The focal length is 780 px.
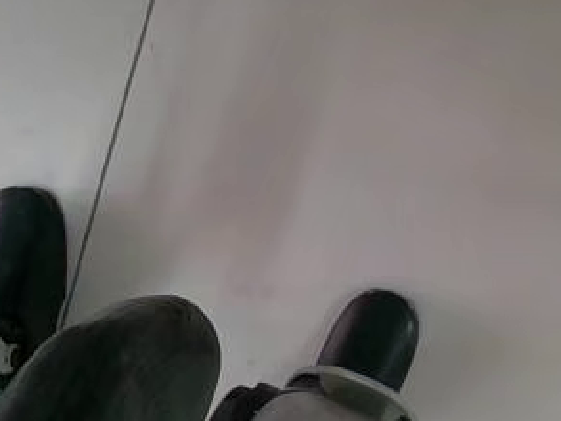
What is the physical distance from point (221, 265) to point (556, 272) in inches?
10.71

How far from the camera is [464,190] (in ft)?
2.005

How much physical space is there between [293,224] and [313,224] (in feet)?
0.051

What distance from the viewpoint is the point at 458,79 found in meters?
0.616

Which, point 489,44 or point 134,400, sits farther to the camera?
point 489,44

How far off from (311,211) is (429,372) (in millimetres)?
163

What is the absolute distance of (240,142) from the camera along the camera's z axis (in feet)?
2.101

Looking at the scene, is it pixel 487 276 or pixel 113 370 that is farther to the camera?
pixel 487 276

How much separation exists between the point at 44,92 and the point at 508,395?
1.495 feet

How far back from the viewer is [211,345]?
10.6 centimetres

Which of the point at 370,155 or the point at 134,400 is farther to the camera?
the point at 370,155

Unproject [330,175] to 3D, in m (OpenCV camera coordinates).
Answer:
(0.042, -0.030, 0.628)

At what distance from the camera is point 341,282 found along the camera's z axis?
0.621 metres

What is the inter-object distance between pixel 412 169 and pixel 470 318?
130 millimetres

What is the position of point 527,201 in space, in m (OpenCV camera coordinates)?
(0.201, -0.008, 0.602)

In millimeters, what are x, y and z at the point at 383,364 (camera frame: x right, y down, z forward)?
(83, 121, 598)

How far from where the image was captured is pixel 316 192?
2.061ft

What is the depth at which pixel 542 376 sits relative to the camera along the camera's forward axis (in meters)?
0.590

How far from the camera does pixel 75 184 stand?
657 millimetres

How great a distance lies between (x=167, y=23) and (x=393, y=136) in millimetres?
210

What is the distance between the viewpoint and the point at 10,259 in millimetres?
657
